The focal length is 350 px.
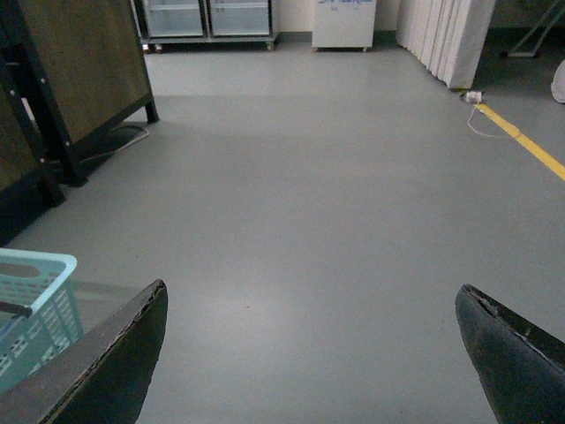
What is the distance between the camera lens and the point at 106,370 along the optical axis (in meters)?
0.070

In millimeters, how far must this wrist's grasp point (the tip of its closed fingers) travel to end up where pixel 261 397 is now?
593

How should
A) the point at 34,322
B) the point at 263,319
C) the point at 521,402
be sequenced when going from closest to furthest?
the point at 521,402 → the point at 34,322 → the point at 263,319

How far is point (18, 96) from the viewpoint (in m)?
1.008

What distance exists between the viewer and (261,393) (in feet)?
2.034

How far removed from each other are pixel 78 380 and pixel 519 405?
0.092 m

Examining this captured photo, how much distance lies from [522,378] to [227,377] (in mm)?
646

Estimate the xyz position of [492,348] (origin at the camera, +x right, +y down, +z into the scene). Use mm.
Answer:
(51, 32, 85)

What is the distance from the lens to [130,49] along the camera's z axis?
1502mm

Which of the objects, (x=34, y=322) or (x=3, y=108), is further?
(x=3, y=108)

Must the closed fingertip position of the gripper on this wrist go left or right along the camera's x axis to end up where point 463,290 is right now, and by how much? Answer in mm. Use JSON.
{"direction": "right", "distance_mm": 43}

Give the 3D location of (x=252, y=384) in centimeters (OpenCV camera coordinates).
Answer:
(-5.4, 30.5, 63.3)

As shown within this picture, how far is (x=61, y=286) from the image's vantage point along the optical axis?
585mm

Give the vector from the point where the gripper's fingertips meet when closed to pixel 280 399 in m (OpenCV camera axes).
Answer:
(-0.012, 0.297, 0.508)

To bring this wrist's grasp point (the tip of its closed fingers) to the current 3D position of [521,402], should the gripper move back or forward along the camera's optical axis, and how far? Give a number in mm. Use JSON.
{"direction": "back", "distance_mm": 24}

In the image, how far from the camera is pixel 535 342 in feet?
0.244

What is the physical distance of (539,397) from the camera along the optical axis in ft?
0.236

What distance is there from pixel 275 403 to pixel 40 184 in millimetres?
1017

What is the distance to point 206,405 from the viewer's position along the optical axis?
0.605 m

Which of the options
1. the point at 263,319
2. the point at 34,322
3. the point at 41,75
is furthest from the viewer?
the point at 41,75

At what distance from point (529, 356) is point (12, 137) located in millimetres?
1257

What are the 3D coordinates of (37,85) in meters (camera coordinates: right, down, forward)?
(-0.745, -0.398, 1.057)

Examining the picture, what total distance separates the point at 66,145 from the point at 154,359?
4.299 ft

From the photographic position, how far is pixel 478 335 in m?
0.090

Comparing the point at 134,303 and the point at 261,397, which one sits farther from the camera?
the point at 261,397

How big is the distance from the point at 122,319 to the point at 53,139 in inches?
52.22

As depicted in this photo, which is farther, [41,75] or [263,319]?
[41,75]
